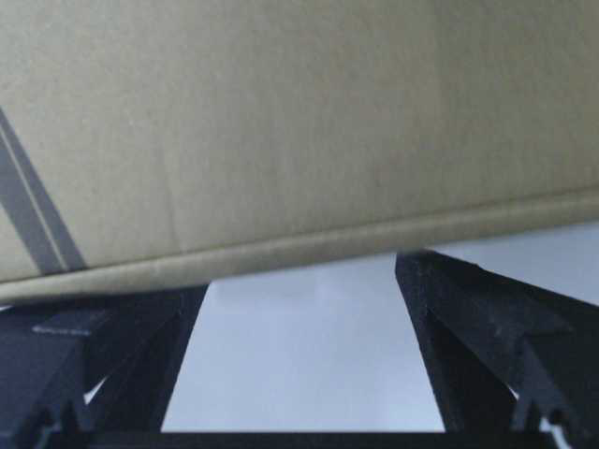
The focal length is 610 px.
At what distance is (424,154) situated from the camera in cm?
8.5

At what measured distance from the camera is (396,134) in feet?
0.28

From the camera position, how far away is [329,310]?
26.0 cm

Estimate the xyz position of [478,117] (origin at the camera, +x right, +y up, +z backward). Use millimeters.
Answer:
(25, 16, -83)

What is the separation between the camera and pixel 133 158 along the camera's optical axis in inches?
3.44

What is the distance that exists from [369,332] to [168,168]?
187mm

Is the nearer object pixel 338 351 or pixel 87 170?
pixel 87 170

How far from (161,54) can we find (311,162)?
2.5 centimetres

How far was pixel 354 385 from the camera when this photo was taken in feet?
0.86

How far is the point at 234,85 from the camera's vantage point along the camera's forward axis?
0.273 ft

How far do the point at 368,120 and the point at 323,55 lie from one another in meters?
0.01

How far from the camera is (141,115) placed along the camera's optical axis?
8.5 cm

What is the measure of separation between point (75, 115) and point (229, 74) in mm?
23

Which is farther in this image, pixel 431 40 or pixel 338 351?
pixel 338 351

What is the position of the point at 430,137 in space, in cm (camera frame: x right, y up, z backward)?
(1.9, 1.3, -8.4)

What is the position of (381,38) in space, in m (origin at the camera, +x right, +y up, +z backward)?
(0.011, 0.026, -0.081)

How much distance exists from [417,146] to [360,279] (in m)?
0.18

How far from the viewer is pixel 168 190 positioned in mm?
89

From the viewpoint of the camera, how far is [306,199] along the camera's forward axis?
88 mm

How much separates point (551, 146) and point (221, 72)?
4.7 centimetres

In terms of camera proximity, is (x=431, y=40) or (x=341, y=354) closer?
(x=431, y=40)
